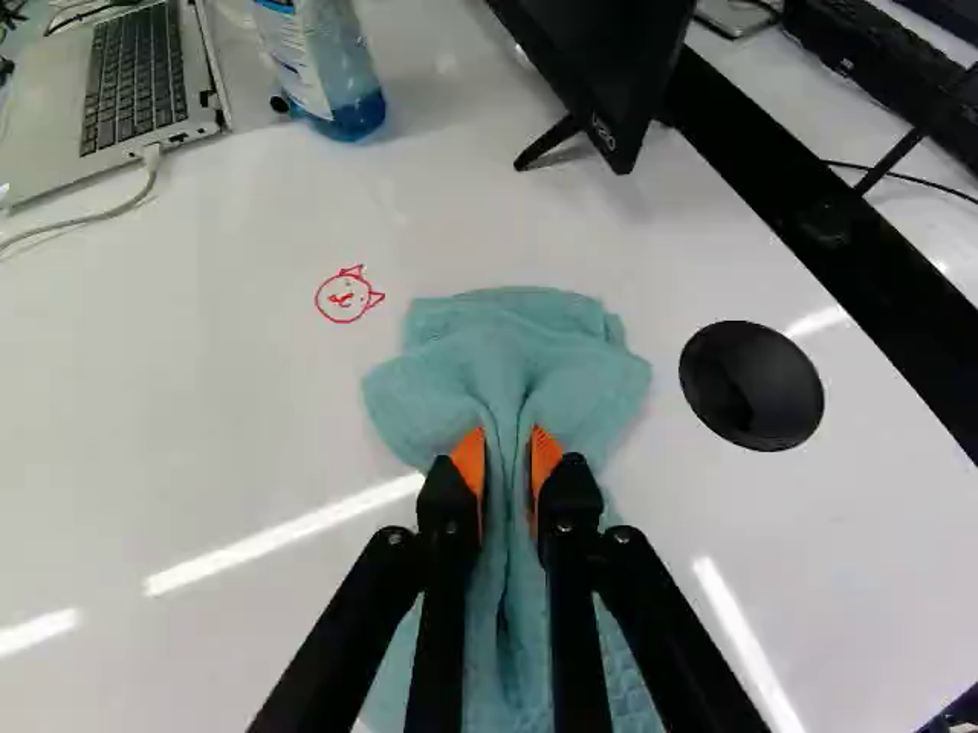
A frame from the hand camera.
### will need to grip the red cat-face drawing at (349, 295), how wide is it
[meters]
0.040m

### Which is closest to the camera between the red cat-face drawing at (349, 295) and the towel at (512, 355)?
the towel

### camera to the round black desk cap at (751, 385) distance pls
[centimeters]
23.2cm

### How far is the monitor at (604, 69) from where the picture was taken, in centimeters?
22.5cm

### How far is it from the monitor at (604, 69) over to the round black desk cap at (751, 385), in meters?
0.219m

